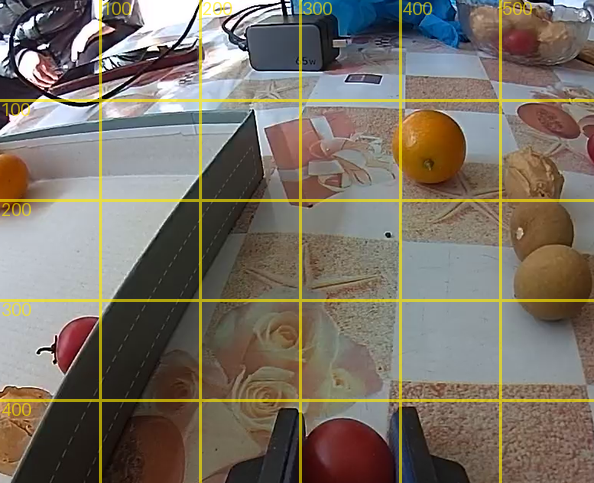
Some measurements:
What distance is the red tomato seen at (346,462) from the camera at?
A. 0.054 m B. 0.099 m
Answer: B.
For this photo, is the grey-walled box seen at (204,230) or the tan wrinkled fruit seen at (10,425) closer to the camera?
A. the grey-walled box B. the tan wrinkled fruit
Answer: B.
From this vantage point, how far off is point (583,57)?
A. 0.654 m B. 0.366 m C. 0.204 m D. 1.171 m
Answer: B.
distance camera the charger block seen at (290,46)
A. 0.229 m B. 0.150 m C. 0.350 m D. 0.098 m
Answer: C.
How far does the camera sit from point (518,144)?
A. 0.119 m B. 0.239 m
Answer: B.
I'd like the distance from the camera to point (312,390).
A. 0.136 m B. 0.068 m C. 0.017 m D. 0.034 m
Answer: A.
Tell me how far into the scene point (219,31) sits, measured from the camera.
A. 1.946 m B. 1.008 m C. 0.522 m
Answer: C.
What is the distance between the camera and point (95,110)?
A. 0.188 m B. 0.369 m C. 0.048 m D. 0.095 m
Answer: B.
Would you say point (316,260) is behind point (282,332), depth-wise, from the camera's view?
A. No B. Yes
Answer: B.
